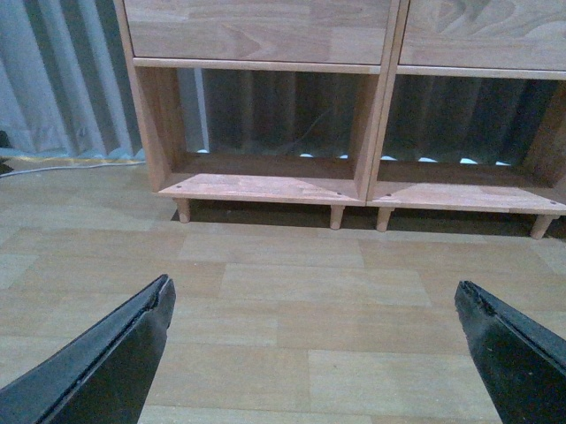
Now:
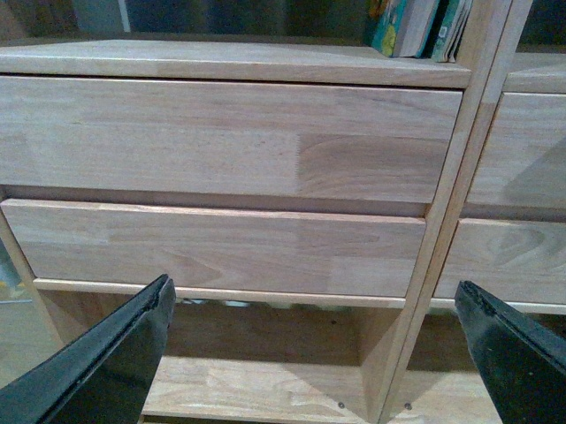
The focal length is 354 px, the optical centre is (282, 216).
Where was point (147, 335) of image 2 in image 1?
on the gripper
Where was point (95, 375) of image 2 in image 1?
on the gripper
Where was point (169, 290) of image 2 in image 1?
on the gripper
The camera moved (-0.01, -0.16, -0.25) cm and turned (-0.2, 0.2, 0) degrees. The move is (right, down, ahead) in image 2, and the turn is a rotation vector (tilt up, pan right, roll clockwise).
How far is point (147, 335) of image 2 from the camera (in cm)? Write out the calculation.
Match in image 1: it moves with the camera, so can't triangulate
Depth by eye ≈ 8.3 cm
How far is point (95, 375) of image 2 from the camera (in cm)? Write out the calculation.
Match in image 1: it moves with the camera, so can't triangulate
Depth by eye ≈ 6.5 cm
